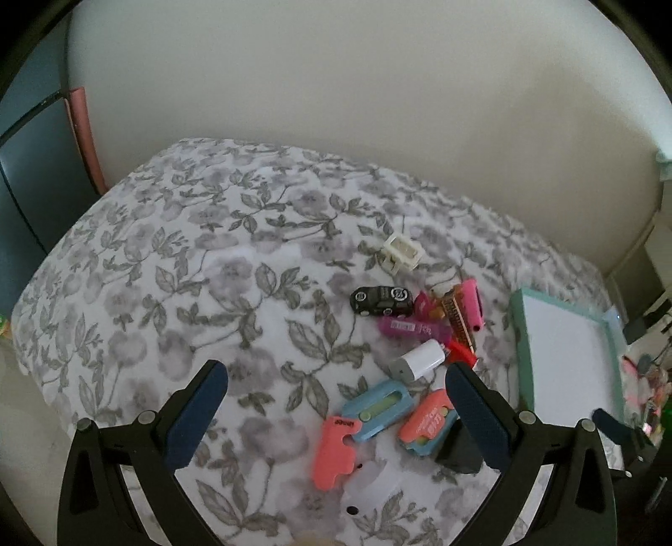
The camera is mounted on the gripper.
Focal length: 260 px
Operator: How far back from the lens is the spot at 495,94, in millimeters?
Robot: 326
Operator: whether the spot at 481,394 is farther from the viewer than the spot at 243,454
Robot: nope
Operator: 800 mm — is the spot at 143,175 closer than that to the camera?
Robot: yep
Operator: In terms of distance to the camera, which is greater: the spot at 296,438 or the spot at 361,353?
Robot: spot at 361,353
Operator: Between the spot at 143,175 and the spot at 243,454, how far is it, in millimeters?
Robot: 636
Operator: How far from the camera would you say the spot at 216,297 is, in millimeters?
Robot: 290
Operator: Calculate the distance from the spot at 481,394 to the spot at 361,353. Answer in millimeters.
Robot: 195
